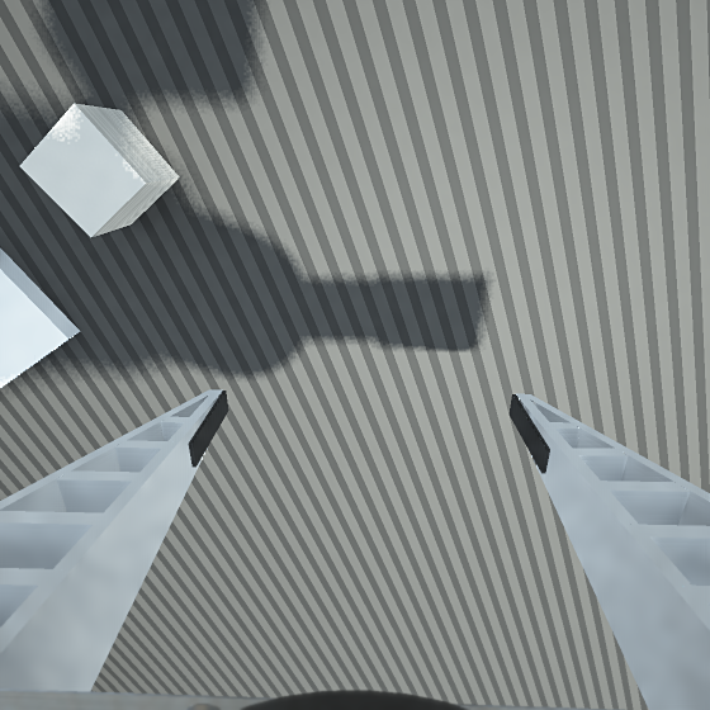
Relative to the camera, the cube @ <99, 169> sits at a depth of 12.9 cm.
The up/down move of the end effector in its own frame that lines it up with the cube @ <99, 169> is 6.9 cm up.
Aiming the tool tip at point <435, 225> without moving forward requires 2.3 cm to the right and 5.0 cm up.
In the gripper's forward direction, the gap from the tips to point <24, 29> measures 3.6 cm.
